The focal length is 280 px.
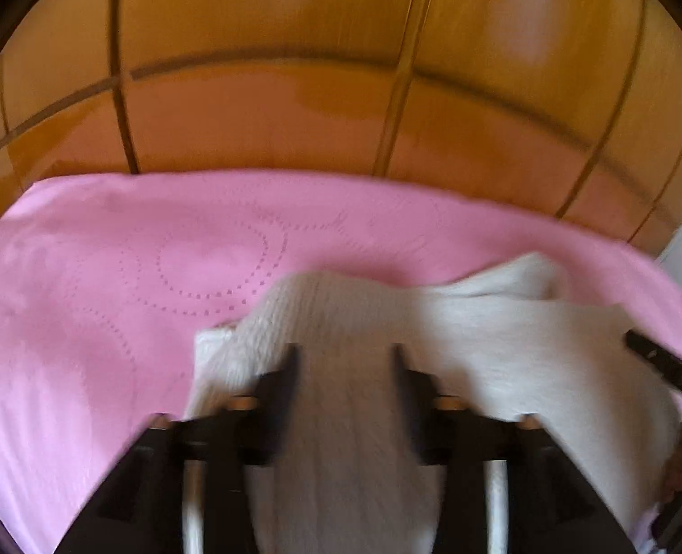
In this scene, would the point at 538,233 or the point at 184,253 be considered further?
the point at 538,233

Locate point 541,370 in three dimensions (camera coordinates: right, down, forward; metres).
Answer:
(0.121, 0.057, 0.129)

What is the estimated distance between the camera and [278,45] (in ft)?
0.786

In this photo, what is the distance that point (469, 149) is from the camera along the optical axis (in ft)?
1.142

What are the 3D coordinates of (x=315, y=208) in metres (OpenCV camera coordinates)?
(-0.029, -0.076, 0.303)

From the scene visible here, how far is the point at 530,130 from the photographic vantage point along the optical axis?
30.9 cm

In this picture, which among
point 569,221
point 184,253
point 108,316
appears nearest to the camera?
point 108,316

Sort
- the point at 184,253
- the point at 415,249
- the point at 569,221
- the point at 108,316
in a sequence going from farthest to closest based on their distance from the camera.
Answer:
the point at 569,221 > the point at 415,249 > the point at 184,253 > the point at 108,316

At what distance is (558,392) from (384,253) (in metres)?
0.194

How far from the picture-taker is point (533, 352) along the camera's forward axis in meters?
0.140

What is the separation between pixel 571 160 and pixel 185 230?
58.9cm

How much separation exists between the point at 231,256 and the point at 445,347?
18.5 centimetres

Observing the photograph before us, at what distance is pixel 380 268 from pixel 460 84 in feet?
0.896

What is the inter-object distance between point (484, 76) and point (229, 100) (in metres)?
0.337

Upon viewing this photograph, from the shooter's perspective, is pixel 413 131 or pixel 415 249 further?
pixel 413 131

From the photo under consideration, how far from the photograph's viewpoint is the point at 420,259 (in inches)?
10.50

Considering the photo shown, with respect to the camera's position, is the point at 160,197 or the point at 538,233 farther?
the point at 538,233

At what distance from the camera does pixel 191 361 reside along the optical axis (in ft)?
0.524

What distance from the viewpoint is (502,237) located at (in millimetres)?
331

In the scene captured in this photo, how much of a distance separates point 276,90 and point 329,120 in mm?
82

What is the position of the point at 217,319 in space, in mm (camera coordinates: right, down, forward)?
(-89, 31, 186)

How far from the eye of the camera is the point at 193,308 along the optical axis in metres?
0.189

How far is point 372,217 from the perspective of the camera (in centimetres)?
30.8
